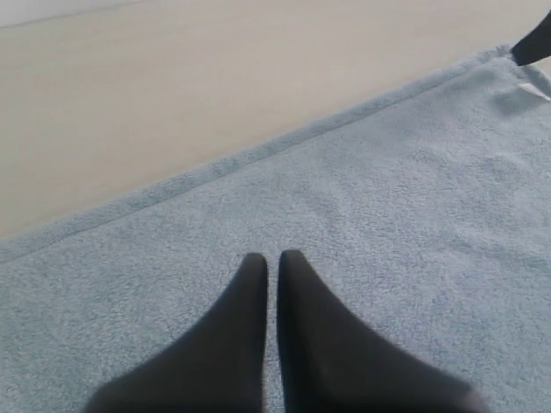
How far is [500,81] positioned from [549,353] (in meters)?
0.27

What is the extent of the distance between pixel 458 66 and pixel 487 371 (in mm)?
302

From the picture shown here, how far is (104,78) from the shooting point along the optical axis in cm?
38.2

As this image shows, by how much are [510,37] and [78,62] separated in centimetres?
46.9

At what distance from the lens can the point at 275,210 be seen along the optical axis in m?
0.32

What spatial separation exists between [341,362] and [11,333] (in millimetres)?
254

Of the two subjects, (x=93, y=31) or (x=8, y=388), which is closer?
(x=8, y=388)

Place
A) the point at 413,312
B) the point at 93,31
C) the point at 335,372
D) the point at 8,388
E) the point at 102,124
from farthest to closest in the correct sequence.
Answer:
1. the point at 93,31
2. the point at 102,124
3. the point at 413,312
4. the point at 8,388
5. the point at 335,372

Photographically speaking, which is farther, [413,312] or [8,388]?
[413,312]

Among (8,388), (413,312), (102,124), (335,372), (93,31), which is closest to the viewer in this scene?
(335,372)

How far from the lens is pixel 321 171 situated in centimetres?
35.1

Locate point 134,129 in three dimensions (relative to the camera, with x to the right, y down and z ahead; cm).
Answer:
(-11.6, -6.4, 35.2)

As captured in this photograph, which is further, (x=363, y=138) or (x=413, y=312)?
(x=363, y=138)

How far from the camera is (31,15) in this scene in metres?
0.41

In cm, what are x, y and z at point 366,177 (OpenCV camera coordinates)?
(7.5, -2.4, 35.4)

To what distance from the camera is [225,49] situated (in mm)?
429

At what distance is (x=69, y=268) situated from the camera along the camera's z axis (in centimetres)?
27.9

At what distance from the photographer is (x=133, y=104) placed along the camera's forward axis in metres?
0.37

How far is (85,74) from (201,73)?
10.2cm

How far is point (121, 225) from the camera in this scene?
299mm

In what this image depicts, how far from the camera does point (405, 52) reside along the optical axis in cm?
45.8

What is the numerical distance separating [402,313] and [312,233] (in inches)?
3.18

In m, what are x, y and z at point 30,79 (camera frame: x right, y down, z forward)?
(-0.211, -0.110, 0.369)
